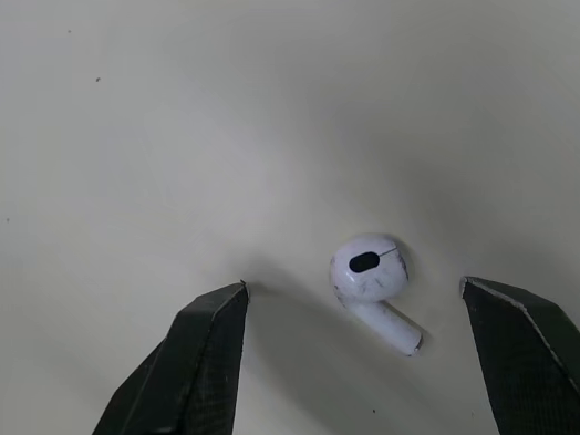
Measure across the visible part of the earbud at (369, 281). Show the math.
Real size ~ 2.5 cm
Endpoints: (359, 235), (383, 338)
Apparent size = sqrt((383 - 359)**2 + (338 - 235)**2) = 106 px
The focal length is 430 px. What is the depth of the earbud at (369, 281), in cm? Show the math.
Distance = focal length * real size / apparent size = 430 * 2.5 / 106 = 10.1 cm
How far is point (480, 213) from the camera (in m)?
0.098
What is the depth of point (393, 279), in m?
0.099
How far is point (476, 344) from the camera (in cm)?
10.0
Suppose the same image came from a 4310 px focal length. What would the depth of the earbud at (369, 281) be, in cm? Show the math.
Distance = focal length * real size / apparent size = 4310 * 2.5 / 106 = 101.7 cm
